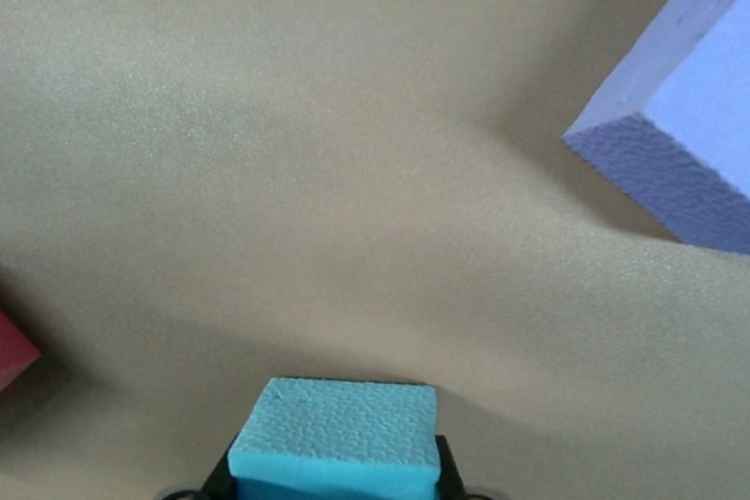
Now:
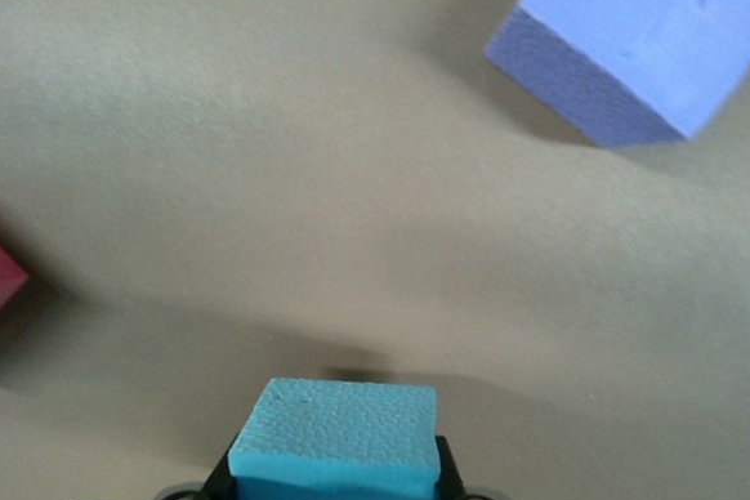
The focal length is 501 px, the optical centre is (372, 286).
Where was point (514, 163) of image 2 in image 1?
[588, 255]
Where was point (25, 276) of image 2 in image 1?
[35, 354]
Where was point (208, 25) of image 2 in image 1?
[255, 91]
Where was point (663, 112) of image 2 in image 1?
out of view
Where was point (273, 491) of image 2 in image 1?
moved
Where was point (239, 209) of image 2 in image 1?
[278, 292]
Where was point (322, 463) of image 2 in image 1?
moved
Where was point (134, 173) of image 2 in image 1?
[164, 247]
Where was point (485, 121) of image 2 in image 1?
[558, 209]
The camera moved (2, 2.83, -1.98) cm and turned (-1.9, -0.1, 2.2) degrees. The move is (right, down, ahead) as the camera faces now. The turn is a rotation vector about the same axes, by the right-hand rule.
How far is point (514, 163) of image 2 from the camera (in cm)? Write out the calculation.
Same point in image 1: (588, 255)
Lens distortion: small
Corrected for the turn = (588, 255) rotated by (1.9, 0.1, -2.2) degrees = (588, 230)
Disparity in x = 588 - 514 = 74 px
Pixels from centre = 588 - 372 = 216 px
Depth = (focal length * move right - pixels from centre * move ahead) / disparity = (501 * 2 - 216 * (-1.98)) / 74 = (1002 - (-427.68)) / 74 = 1429.68 / 74 = 19.3 cm
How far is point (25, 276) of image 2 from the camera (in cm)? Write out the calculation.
Same point in image 1: (35, 354)
Lens distortion: small
Corrected for the turn = (35, 354) rotated by (1.9, 0.1, -2.2) degrees = (40, 350)
Disparity in y = 350 - 276 = 74 px
Pixels from centre = 350 - 286 = 64 px
Depth = (focal length * move down - pixels from centre * move ahead) / disparity = (501 * 2.83 - 64 * (-1.98)) / 74 = (1417.83 - (-126.72)) / 74 = 1544.55 / 74 = 20.9 cm
